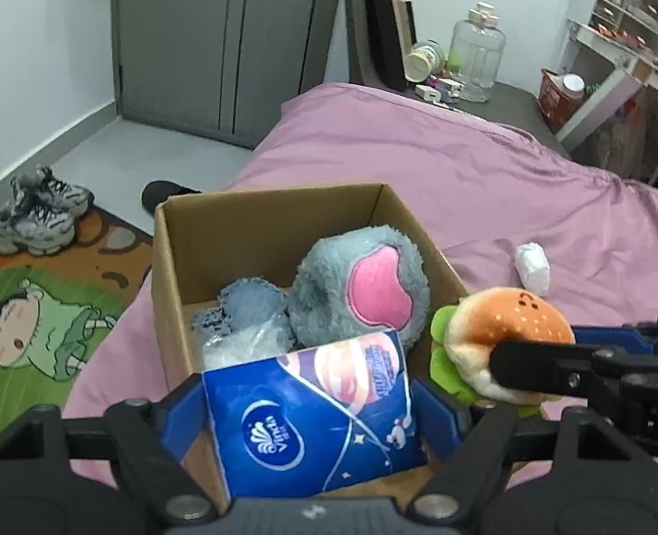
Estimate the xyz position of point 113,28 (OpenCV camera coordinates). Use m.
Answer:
(-0.757, -0.864, 1.194)

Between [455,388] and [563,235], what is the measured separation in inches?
15.24

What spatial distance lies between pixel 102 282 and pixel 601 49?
120.6 cm

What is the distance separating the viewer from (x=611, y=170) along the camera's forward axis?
35.89 inches

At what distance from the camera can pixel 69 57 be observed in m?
1.067

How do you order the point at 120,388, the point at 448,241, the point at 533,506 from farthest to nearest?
the point at 448,241, the point at 120,388, the point at 533,506

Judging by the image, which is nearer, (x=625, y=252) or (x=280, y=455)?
(x=280, y=455)

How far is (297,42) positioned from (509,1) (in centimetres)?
62.4

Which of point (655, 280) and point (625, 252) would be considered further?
point (625, 252)

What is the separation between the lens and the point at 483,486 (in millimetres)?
65

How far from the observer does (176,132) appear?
1.417 metres

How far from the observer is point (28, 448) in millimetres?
71

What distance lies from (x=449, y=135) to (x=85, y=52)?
1.263 m

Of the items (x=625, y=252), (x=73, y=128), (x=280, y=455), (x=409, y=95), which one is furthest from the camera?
(x=73, y=128)

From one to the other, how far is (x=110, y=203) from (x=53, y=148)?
14.15 inches

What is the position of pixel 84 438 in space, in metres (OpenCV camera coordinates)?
(-0.056, 0.039, 0.080)

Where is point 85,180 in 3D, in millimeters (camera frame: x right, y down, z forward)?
(-746, -276, 1137)

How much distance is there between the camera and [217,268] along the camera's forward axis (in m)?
0.288

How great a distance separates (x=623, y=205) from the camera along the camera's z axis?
53.7 centimetres

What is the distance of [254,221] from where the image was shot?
0.274 m

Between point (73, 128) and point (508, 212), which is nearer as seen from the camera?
point (508, 212)

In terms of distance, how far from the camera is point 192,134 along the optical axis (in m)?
1.421

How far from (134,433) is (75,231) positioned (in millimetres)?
1069
